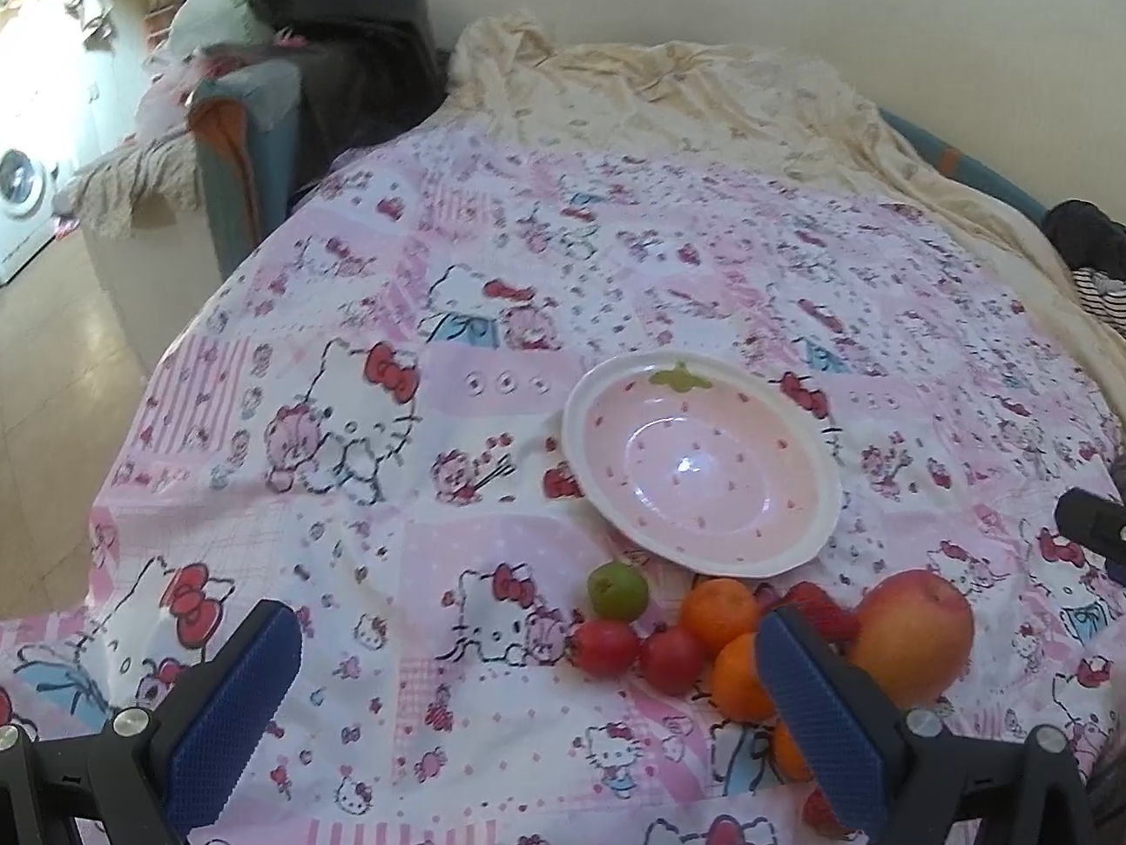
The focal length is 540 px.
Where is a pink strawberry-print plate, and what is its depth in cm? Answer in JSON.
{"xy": [697, 408], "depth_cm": 40.0}
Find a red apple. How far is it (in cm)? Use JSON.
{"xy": [915, 636], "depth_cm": 21.0}
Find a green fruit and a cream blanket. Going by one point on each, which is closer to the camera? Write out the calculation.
Green fruit: pixel (616, 589), depth ≈ 25.9 cm
Cream blanket: pixel (697, 95), depth ≈ 113.8 cm
Comparison: 25.9 < 113.8
Closer: green fruit
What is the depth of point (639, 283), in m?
0.503
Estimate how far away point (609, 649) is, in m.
0.242
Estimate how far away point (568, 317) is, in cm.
43.9
